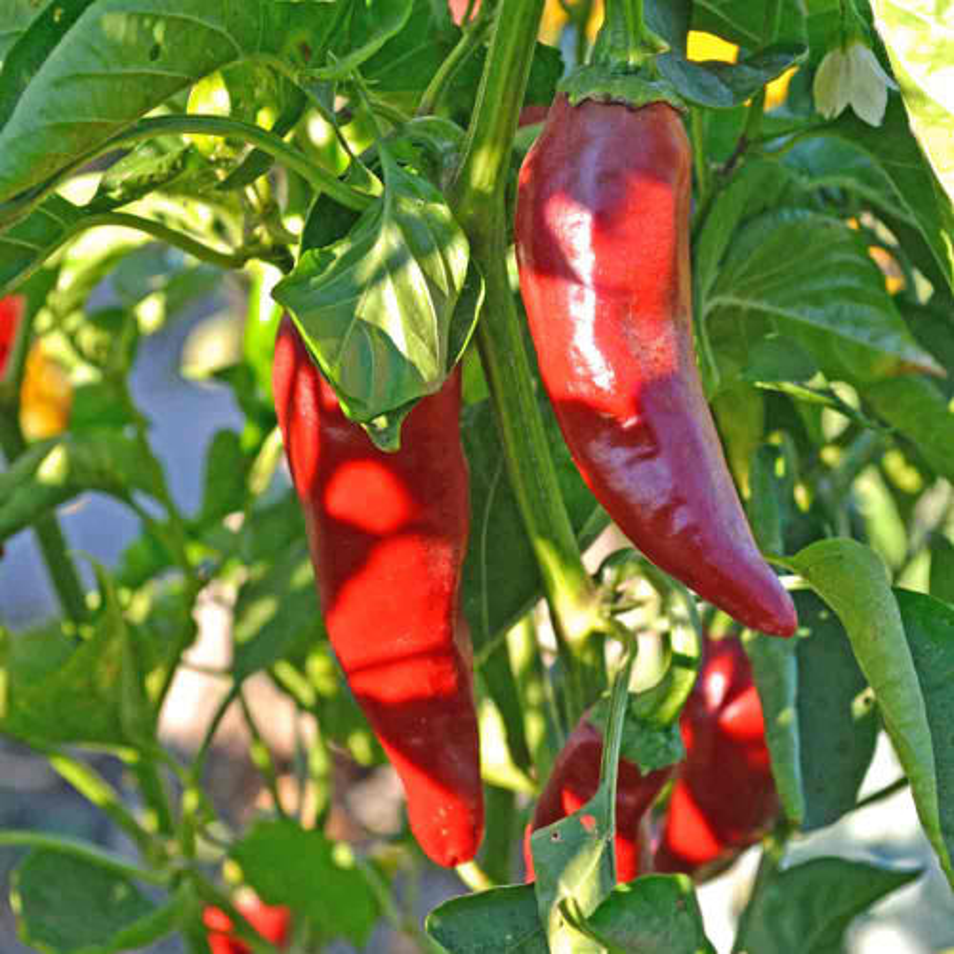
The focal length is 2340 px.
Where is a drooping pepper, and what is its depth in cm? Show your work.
Location: (392, 584)
Edge pixels: (285, 317), (460, 863)
Span in the image = sqrt((460 - 285)**2 + (863 - 317)**2) = 573 px
Real span ~ 12.3 cm
Distance = focal length * real span / span in the image = 2340 * 12.3 / 573 = 50.2 cm
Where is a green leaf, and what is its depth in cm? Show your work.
Location: (384, 300)
Edge pixels: (350, 416), (418, 176)
Span in the image = sqrt((418 - 350)**2 + (416 - 176)**2) = 249 px
Real span ~ 4.7 cm
Distance = focal length * real span / span in the image = 2340 * 4.7 / 249 = 44.2 cm
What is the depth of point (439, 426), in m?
0.489
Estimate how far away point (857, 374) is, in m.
0.544
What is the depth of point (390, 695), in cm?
51.7
